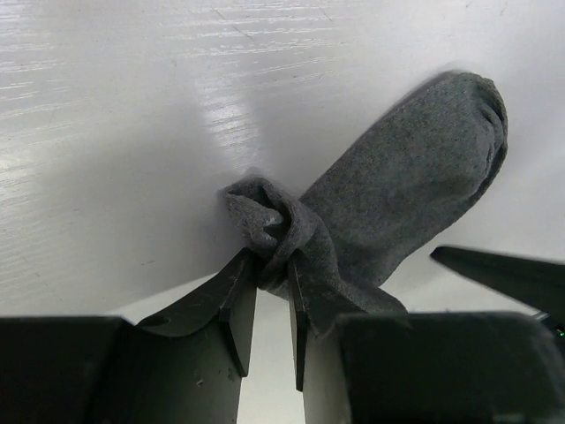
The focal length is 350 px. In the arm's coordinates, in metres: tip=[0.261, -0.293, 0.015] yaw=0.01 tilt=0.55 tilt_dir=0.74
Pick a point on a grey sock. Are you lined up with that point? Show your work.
Grey sock: pixel (422, 165)
Spot straight below the gripper: (271, 254)
Error right in the picture ~ 0.075 m
Error up in the picture ~ 0.029 m
Picture right, in the arm's axes = (cos(yaw), sin(yaw)) = (cos(0.01), sin(0.01)) = (1.000, 0.010)
Picture up, in the arm's axes = (-sin(yaw), cos(yaw)) = (-0.010, 1.000)
Move = error right * picture right + error up * picture up = 0.075 * (1.000, 0.010) + 0.029 * (-0.010, 1.000) = (0.075, 0.030) m
New position = tip + move = (0.261, -0.293) + (0.075, 0.030) = (0.336, -0.263) m
Length of the move = sqrt(0.075**2 + 0.030**2) = 0.081 m
Lined up (within 0.02 m)? 0.081 >= 0.02, so no
